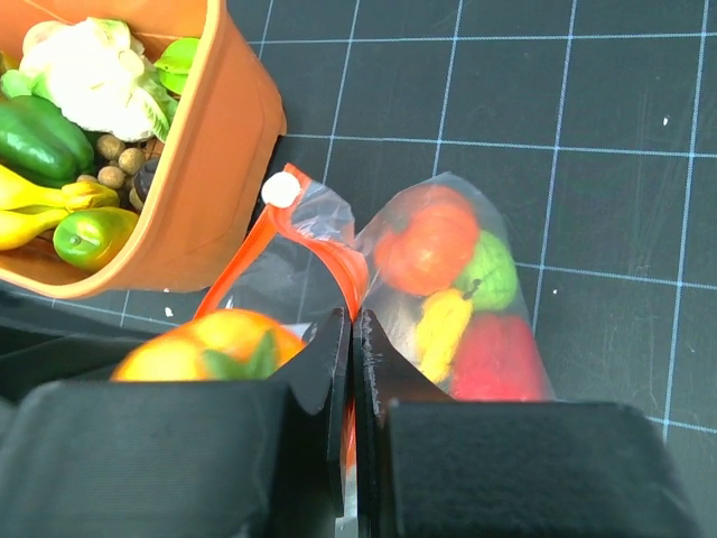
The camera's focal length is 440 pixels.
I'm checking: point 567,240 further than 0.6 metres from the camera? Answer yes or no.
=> No
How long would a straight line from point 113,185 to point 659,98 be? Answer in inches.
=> 20
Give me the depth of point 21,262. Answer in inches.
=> 14
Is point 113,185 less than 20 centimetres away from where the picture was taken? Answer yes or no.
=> No
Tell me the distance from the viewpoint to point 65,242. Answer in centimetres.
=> 34
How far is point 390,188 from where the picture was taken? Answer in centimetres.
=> 42
